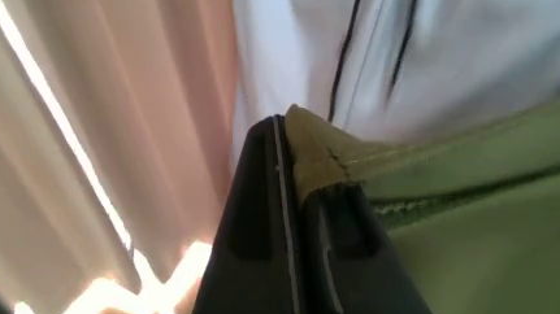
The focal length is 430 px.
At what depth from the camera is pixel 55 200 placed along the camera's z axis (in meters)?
0.760

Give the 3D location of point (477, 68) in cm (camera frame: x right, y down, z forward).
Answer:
(17.8, -8.1, 39.0)

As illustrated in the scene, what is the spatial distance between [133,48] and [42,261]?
0.513 m

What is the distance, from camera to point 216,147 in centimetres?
84.3

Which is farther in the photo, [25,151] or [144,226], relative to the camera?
[144,226]

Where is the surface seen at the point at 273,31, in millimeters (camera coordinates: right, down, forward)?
(-9, -150, 498)

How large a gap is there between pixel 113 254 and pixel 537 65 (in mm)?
864

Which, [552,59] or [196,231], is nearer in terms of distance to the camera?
[552,59]

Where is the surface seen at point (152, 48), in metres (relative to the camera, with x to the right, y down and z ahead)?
(-0.201, -0.171, 0.642)

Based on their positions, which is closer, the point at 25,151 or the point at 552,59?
the point at 552,59

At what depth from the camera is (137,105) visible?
0.702 meters

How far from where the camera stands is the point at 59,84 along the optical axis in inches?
24.03

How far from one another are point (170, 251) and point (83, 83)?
51.0cm

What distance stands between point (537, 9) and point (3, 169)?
2.470 feet

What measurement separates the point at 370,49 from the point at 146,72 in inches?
15.17

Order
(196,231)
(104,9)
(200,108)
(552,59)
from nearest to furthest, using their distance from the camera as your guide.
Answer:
(552,59), (104,9), (200,108), (196,231)

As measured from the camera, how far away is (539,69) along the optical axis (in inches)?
14.52

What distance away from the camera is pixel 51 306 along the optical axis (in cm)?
94.9

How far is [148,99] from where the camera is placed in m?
0.704

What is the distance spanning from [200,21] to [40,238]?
0.534 m

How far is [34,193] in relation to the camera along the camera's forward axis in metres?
0.731

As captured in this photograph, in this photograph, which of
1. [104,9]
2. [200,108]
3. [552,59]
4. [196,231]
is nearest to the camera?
[552,59]

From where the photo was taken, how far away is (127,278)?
39.16 inches
